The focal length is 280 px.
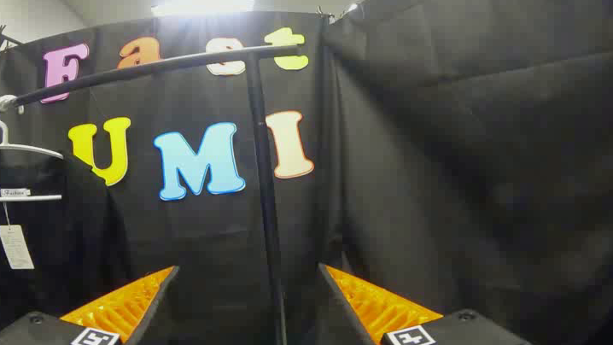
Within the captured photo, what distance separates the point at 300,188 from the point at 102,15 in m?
3.534

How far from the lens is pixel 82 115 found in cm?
86.2

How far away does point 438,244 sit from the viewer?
2.338 feet

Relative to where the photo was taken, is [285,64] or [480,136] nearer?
[480,136]

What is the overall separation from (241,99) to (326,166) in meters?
0.464

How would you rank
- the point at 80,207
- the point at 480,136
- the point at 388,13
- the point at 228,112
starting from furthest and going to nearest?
the point at 228,112 → the point at 388,13 → the point at 480,136 → the point at 80,207

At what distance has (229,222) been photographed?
957 millimetres

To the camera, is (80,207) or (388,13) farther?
(388,13)

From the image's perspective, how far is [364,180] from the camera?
95.8 cm

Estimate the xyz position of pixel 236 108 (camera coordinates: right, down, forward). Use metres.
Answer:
(-0.273, -0.289, 1.037)

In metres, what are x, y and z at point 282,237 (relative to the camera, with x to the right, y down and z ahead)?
(-0.085, 0.283, 1.012)

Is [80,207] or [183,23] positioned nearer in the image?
[80,207]

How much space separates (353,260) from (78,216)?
91.1 cm

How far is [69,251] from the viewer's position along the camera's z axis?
309 mm

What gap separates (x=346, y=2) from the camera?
2.767 metres

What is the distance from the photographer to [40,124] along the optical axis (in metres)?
0.777

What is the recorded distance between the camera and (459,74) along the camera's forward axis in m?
0.590

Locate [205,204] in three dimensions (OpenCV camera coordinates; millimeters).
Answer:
(-367, 138, 947)

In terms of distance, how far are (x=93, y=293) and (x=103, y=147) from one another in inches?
31.38

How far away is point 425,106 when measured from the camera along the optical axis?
715 millimetres

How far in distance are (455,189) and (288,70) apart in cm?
86.3

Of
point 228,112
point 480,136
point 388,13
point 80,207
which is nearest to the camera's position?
point 80,207

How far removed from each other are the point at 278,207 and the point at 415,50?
781 mm
